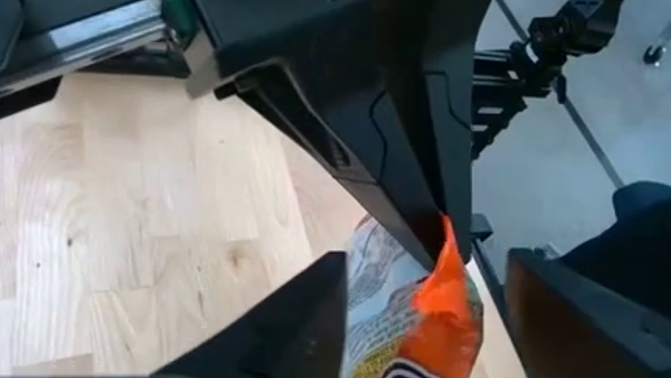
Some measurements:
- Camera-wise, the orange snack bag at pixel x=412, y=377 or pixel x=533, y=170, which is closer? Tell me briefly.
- The orange snack bag at pixel x=412, y=377 is closest.
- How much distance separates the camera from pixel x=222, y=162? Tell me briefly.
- The depth is 51.1cm.
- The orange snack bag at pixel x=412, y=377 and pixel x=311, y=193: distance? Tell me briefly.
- Straight line: 42.1cm.
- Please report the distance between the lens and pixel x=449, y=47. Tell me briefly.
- About 11.2cm.
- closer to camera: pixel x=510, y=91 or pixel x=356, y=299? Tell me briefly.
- Pixel x=356, y=299 is closer.
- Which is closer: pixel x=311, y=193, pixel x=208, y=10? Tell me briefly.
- Pixel x=208, y=10.
